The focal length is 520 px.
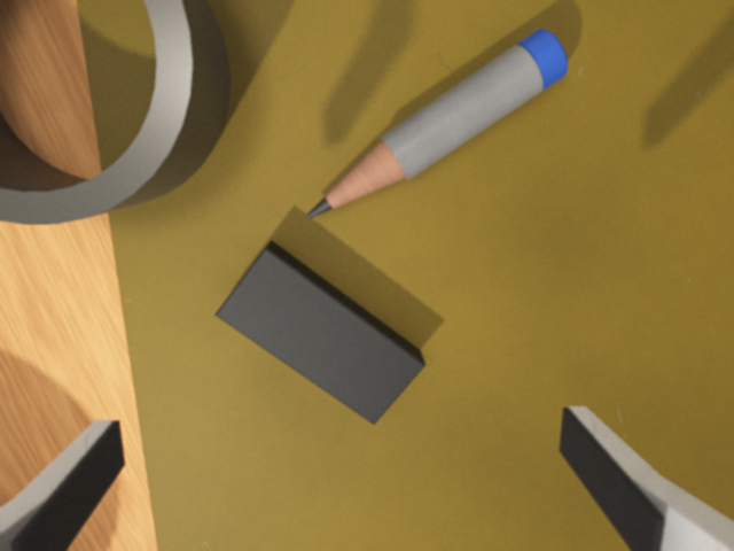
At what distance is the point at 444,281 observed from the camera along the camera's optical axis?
0.21 metres

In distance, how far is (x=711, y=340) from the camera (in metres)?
0.22

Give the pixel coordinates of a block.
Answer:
(321, 333)

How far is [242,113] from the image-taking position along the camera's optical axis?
0.621 feet

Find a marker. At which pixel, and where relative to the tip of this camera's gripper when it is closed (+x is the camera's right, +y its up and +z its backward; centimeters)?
(454, 117), offset (3.5, 9.3, -4.8)

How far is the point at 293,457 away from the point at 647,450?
0.16 m

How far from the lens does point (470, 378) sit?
218mm

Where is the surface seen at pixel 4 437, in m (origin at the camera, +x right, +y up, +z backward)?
(-0.154, -0.069, -0.218)

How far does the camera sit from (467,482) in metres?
0.23

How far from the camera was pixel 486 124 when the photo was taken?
0.590ft

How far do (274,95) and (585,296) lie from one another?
0.479ft

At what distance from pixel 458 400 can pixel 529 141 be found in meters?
0.11

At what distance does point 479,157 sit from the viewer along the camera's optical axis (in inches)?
7.74

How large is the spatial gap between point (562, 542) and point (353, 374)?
13.6 centimetres

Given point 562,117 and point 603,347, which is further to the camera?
point 603,347

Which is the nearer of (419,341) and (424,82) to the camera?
(424,82)

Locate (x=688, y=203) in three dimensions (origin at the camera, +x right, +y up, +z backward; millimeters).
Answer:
(127, 28, -204)

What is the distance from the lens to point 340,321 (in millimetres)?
193
